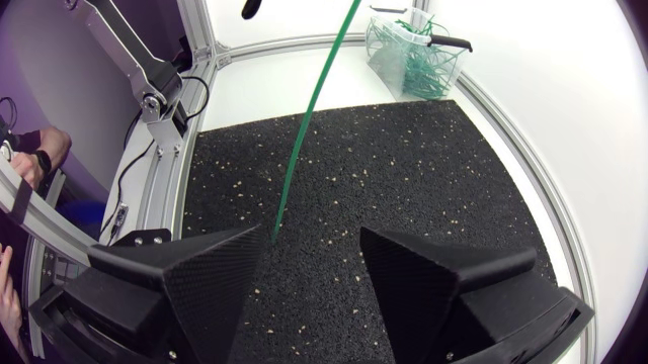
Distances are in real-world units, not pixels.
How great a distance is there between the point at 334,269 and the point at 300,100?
0.358 m

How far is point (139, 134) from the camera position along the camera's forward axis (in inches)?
17.98

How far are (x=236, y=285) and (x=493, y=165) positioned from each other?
46.7 centimetres

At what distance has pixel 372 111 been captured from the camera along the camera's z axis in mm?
439

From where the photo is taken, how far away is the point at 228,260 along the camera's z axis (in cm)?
7.6

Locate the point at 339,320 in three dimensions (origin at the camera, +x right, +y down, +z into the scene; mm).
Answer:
(29, 173, 225)

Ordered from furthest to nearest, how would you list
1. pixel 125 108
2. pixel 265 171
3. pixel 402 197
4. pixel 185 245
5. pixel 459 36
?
pixel 125 108
pixel 459 36
pixel 265 171
pixel 402 197
pixel 185 245

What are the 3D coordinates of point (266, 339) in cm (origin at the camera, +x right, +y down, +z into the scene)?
(-5.5, 19.6, 21.1)

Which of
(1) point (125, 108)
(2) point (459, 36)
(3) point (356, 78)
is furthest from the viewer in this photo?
(1) point (125, 108)

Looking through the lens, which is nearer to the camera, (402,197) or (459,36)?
(402,197)

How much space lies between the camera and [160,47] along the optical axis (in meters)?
1.823

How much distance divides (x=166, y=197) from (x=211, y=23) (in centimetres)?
55.8

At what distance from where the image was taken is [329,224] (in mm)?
301

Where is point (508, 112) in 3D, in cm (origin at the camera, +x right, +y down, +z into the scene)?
(48.4, -14.5, 40.8)

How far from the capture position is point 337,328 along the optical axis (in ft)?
0.716

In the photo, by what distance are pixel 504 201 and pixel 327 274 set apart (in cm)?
32.9

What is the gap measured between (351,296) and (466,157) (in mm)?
320

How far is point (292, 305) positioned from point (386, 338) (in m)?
0.119

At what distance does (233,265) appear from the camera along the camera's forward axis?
8.0cm

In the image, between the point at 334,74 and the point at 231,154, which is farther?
the point at 334,74

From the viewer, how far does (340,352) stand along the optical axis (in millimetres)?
199

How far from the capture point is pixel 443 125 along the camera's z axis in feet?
1.361
